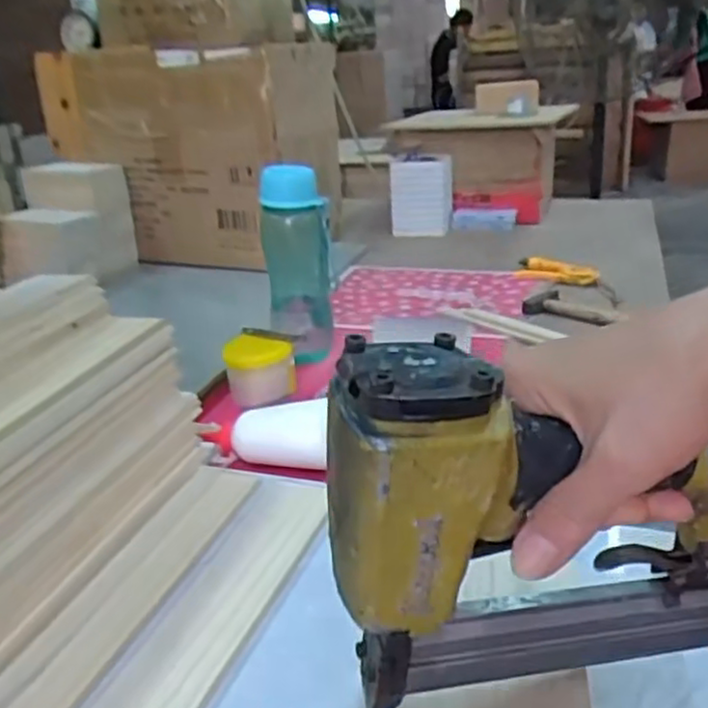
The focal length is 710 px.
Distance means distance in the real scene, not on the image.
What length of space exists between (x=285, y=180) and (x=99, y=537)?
446 millimetres

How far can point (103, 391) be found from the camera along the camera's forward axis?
0.540m

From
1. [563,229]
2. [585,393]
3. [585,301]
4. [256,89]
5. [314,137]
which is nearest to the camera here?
[585,393]

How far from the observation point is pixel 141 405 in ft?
1.900

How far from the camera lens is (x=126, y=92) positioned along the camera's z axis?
3.853ft

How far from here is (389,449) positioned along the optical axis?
23.3cm

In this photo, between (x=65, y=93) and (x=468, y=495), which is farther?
(x=65, y=93)

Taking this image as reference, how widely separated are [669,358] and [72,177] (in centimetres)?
110.9

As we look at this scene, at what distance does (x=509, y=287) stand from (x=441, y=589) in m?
0.891

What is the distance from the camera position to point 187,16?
140.0 centimetres

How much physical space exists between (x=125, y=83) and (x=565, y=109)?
0.886 meters

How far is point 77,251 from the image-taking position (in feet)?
3.835

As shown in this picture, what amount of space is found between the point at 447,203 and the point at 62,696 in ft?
3.911

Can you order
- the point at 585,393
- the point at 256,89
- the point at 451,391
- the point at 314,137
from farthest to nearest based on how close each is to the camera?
1. the point at 314,137
2. the point at 256,89
3. the point at 585,393
4. the point at 451,391

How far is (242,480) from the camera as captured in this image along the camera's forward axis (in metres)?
0.619

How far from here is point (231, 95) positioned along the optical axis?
1.120 meters

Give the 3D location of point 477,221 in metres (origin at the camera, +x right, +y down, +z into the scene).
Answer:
(0.254, -0.271, 1.452)

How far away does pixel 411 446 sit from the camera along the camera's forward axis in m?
0.235

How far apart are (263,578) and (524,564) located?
0.898ft

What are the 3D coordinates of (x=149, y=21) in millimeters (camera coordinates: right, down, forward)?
(-415, -673, 1437)

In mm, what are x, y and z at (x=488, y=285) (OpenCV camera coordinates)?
(211, -107, 1112)

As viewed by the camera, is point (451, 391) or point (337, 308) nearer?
point (451, 391)
